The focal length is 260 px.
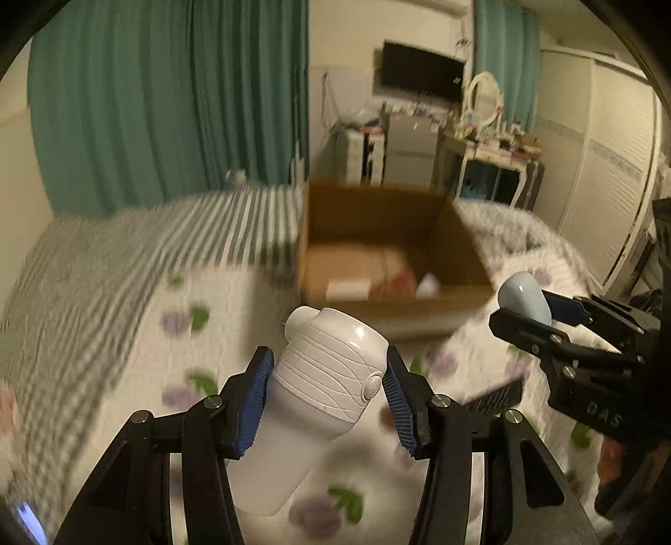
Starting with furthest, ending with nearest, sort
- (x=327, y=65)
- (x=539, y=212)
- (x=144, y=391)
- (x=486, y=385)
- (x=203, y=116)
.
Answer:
(x=539, y=212)
(x=203, y=116)
(x=327, y=65)
(x=486, y=385)
(x=144, y=391)

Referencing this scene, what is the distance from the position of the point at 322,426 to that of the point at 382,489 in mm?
171

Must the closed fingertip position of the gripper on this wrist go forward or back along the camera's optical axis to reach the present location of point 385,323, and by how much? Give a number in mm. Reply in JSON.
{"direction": "forward", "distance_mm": 139}

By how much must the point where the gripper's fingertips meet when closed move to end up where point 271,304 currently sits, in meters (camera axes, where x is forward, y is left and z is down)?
(0.196, 0.068, -0.012)

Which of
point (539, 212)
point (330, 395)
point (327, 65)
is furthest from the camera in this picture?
point (539, 212)

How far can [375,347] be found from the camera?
10.5cm

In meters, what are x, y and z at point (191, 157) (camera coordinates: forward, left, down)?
(1.599, 1.017, -0.984)

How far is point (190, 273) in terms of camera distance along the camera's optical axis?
339 millimetres

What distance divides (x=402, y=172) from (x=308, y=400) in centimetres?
190.1

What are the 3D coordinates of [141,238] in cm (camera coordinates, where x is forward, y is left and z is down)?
(40.6, 35.7, -9.5)

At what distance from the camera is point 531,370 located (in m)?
0.26

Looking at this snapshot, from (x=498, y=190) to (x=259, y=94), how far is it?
2315 millimetres

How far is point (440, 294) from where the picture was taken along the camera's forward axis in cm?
24.1

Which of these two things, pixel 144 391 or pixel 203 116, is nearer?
pixel 144 391

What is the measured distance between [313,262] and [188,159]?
1787 mm

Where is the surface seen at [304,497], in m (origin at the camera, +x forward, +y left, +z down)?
(0.176, 0.019, 0.191)

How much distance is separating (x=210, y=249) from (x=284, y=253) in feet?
0.40

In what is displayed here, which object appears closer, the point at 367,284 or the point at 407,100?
the point at 367,284

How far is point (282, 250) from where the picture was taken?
0.39m

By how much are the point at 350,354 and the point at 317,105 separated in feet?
6.96

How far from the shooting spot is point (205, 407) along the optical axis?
71mm

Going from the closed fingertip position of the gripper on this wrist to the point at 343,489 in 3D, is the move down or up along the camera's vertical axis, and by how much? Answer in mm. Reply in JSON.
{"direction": "down", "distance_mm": 153}

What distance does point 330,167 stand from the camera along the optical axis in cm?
201.4

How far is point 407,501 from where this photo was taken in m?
0.17

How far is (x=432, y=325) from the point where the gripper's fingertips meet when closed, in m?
0.20

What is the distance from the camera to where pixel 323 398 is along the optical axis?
0.09 m

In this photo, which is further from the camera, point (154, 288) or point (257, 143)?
point (257, 143)
